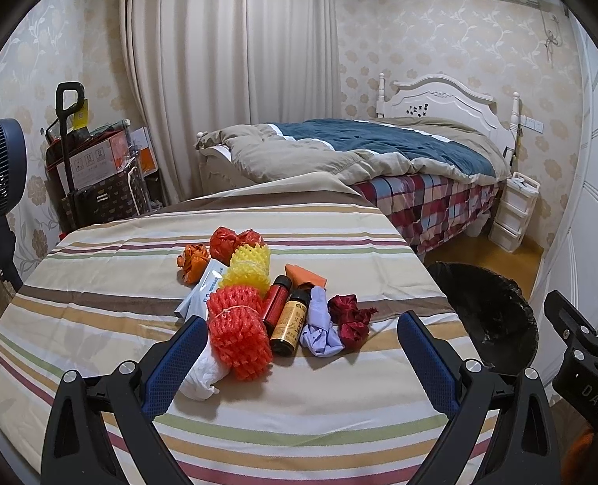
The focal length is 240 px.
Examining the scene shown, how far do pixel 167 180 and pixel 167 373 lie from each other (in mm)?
2047

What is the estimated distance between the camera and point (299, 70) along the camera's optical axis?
6.303 feet

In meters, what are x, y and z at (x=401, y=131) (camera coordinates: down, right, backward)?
(-0.798, 0.730, -1.477)

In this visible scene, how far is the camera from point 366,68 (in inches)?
85.78

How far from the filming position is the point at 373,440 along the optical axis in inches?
5.05

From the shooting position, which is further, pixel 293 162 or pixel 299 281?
pixel 293 162

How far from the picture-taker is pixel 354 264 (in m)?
0.309

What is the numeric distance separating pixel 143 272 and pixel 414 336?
1.152 ft

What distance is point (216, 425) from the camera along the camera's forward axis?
0.141m

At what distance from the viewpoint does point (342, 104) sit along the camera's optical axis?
2.406 m

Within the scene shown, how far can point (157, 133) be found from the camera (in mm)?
1536

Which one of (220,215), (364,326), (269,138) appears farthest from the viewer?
(269,138)

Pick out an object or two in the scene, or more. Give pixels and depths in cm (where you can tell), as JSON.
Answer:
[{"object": "pale purple cloth", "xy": [320, 325], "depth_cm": 20.7}, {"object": "red foam net", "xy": [239, 335]}, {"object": "yellow foam net", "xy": [249, 269]}, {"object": "dark red crumpled wrapper", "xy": [351, 315], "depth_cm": 22.0}, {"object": "crumpled orange wrapper", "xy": [193, 261], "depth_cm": 27.0}, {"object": "orange card", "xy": [306, 277], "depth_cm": 26.2}]

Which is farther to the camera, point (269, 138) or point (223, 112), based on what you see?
point (223, 112)

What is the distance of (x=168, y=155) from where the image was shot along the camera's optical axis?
5.501 feet

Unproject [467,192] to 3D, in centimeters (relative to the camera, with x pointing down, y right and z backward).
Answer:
(-26.8, 88.0, -101.2)

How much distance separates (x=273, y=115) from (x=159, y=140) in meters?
1.056

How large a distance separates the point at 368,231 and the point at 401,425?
11.43 inches
